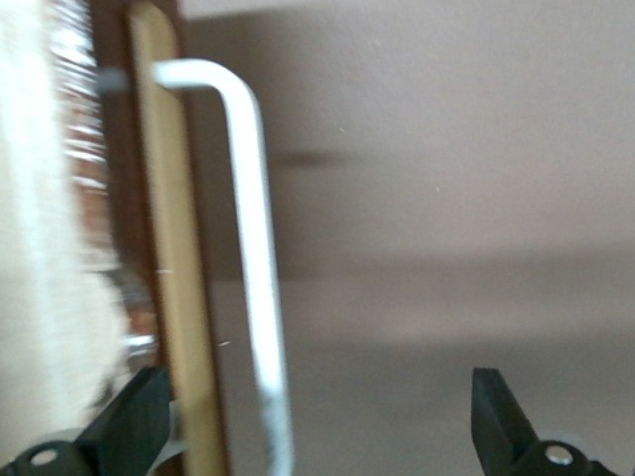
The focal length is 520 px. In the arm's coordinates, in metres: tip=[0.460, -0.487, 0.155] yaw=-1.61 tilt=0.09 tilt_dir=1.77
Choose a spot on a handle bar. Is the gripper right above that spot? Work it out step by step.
Handle bar: pixel (254, 259)
Going straight down, the gripper lands at: (360, 254)
Error right in the picture: about -0.025 m
Error up in the picture: about 0.034 m
Picture right, in the arm's axes = (cos(yaw), sin(yaw)) = (cos(-1.61), sin(-1.61)) = (-0.039, -0.999)
Picture up, in the arm's axes = (-sin(yaw), cos(yaw)) = (0.999, -0.039)
Move = error right * picture right + error up * picture up = -0.025 * (-0.039, -0.999) + 0.034 * (0.999, -0.039) = (0.035, 0.024) m
Target = tip + move = (0.460, -0.487) + (0.035, 0.024) = (0.495, -0.463) m
Length of the move = sqrt(0.035^2 + 0.024^2) = 0.042 m
Lined up (within 0.02 m)? 0.042 >= 0.02, so no
